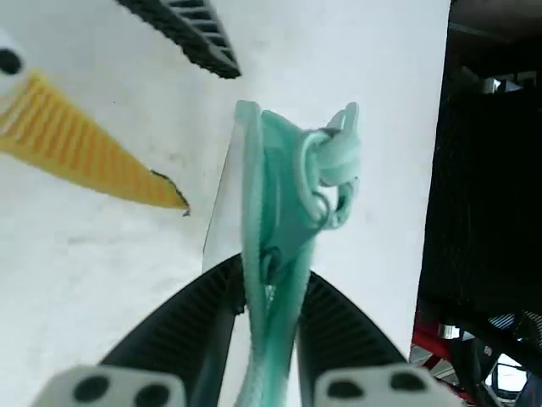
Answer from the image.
Question: How far from the camera would you say the spot at pixel (157, 123) is (centimeters)?
Answer: Roughly 32.5 cm

Question: the depth at the spot at pixel (69, 76) (centimeters)?
Answer: Roughly 28.2 cm

Question: How far away from the viewer does the spot at pixel (310, 275) sit (centimeters)?
Answer: Roughly 12.7 cm

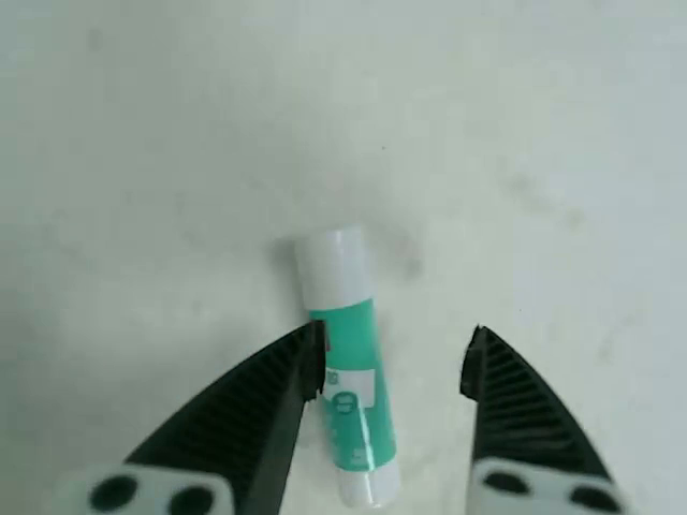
Question: How far from the camera would you say the spot at pixel (177, 292) is (centimeters)?
Answer: Roughly 16.2 cm

Question: the depth at the spot at pixel (623, 417) (centimeters)?
Answer: Roughly 19.5 cm

Question: How far away from the viewer does the spot at pixel (43, 60) sit (centimeters)?
Answer: Roughly 15.0 cm

